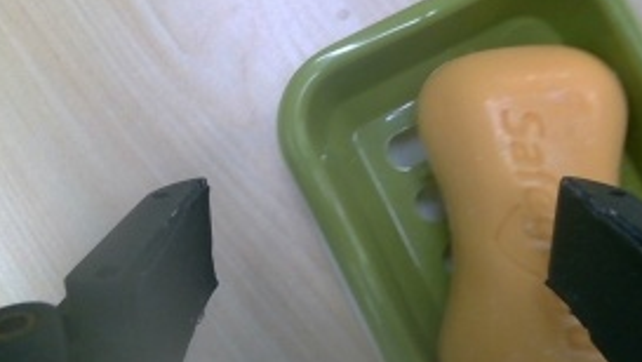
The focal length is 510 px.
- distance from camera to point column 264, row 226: 161 mm
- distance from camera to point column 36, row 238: 167 mm
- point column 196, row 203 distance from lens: 96 mm
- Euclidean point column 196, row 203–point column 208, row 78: 82 mm
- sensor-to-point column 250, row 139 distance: 164 mm
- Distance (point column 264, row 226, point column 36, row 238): 74 mm
